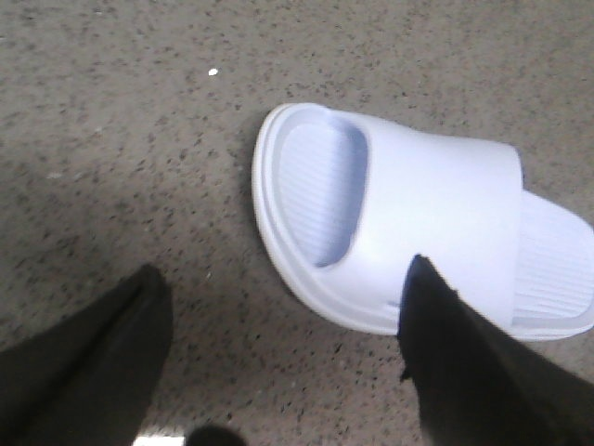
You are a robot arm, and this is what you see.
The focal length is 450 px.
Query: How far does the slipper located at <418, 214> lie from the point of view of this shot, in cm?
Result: About 20.8 centimeters
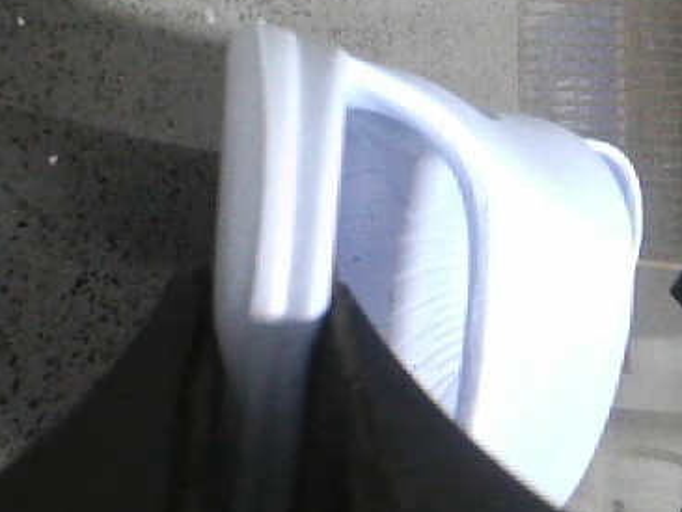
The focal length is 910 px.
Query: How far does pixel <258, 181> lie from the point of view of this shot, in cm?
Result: About 11.1 centimeters
